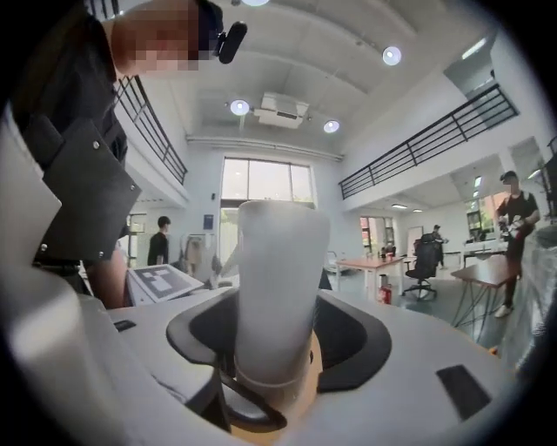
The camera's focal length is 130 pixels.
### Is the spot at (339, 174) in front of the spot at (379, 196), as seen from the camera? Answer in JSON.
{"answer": false}

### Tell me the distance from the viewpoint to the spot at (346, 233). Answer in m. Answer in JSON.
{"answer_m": 6.14}

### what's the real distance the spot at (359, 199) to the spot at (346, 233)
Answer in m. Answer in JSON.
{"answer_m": 1.80}

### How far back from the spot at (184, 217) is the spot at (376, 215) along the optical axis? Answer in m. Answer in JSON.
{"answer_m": 2.50}

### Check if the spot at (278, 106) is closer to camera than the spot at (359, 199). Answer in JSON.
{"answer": true}

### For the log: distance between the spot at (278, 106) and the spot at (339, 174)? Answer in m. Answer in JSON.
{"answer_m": 4.72}

